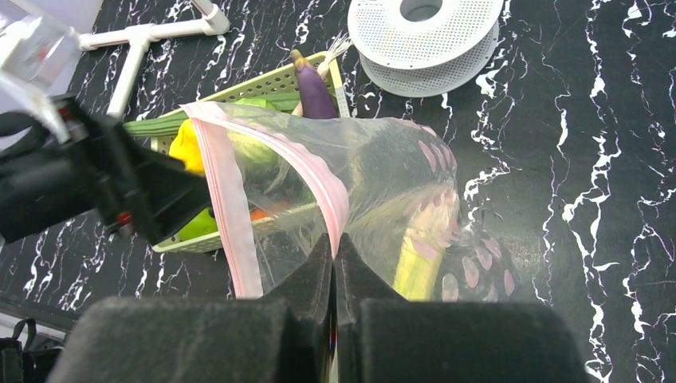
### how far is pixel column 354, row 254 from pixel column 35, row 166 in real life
23.8 centimetres

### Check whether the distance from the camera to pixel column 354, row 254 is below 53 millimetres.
no

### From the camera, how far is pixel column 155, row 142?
50.4 centimetres

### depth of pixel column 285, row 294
8.3 centimetres

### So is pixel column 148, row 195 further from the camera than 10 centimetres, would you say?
yes

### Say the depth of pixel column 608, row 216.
37.2 centimetres

